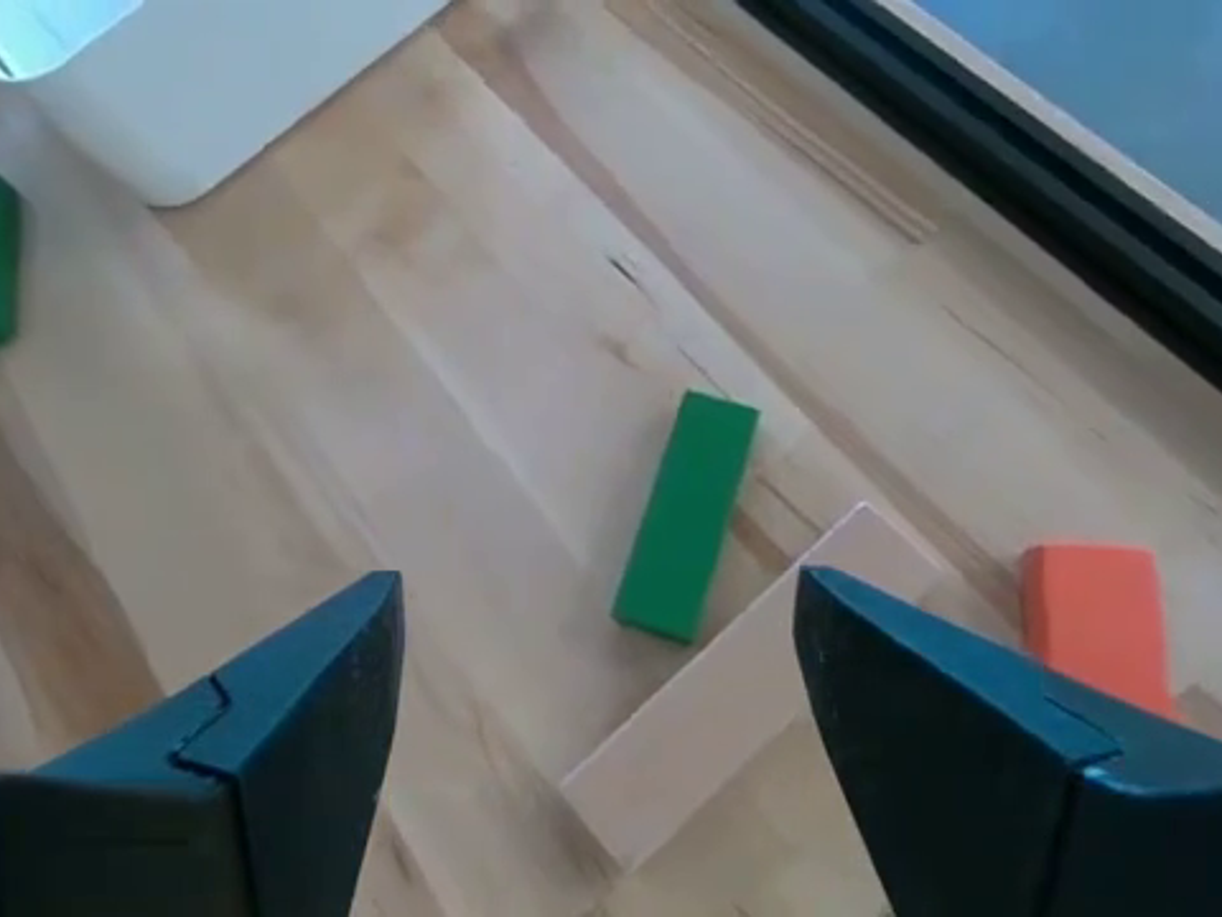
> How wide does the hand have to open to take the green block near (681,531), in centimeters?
Somewhere near 2.3 cm.
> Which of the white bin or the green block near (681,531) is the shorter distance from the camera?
The green block is closest.
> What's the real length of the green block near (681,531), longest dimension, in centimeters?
Around 7.4 cm, longest side.
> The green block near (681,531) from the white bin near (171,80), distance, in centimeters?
That's roughly 23.5 cm.
